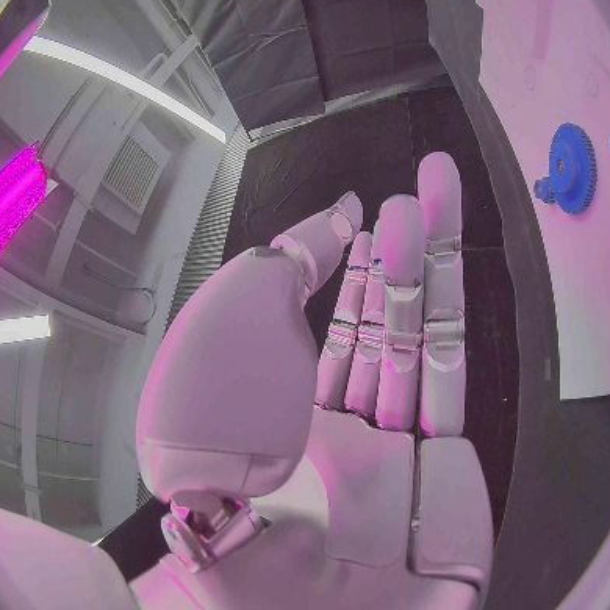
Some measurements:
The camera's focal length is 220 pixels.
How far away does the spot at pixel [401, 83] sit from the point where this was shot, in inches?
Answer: 33.8
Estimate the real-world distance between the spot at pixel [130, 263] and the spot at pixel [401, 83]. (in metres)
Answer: 2.349
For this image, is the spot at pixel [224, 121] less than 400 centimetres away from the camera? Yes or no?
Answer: yes
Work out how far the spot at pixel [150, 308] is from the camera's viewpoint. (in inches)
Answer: 54.6
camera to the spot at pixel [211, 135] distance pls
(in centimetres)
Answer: 146.4
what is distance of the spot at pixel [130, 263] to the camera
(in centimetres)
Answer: 152.3
